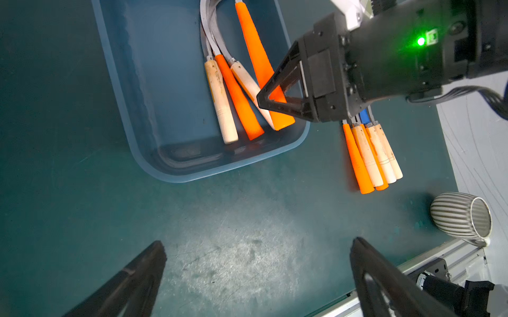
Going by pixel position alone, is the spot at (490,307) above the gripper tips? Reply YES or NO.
NO.

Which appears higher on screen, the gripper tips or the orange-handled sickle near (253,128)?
The orange-handled sickle near (253,128).

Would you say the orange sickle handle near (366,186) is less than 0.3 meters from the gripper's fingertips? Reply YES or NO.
NO.

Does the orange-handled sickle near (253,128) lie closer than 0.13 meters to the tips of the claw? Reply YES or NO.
NO.

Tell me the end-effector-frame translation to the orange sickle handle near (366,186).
Right 0.240 meters, down 0.137 meters and forward 0.243 meters.

